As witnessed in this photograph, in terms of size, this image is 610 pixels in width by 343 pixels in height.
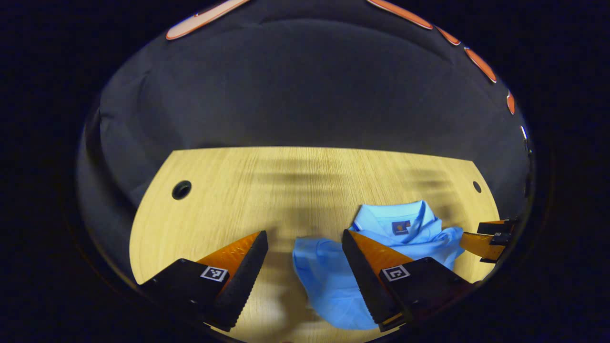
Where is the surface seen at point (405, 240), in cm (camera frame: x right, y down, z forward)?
(16.0, 11.9, 18.5)

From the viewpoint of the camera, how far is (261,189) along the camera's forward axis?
0.266 metres

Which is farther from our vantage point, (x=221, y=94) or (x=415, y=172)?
(x=415, y=172)

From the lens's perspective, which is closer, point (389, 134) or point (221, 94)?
point (221, 94)

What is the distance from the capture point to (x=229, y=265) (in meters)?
0.077

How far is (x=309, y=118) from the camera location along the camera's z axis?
280 millimetres

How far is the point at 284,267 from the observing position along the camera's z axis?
17.9cm

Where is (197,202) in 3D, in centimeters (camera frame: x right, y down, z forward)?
(-22.0, 6.4, 24.9)

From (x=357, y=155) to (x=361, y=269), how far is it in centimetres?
28.3

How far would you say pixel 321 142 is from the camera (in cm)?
33.0

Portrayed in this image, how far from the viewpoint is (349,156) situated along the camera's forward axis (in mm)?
324

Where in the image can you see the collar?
[395,216]

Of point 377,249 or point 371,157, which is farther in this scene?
point 371,157

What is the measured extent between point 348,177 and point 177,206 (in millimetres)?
370

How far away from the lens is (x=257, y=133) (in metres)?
0.305

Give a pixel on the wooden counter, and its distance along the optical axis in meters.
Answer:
(228,191), 0.263 meters

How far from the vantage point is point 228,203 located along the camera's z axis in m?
0.246

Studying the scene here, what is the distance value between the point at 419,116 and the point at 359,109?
15.0cm

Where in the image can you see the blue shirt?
(328, 281)

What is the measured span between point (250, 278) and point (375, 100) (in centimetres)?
33.7
